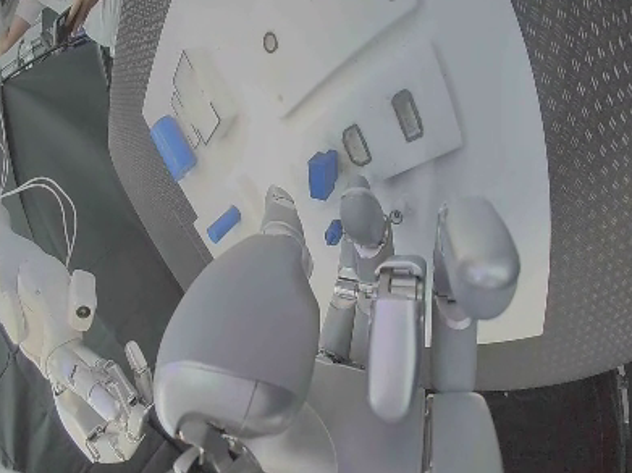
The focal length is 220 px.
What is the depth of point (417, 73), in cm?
9.8
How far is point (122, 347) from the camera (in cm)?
68.3
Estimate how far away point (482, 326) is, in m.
0.16
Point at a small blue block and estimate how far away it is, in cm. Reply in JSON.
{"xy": [225, 221], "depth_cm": 21.6}
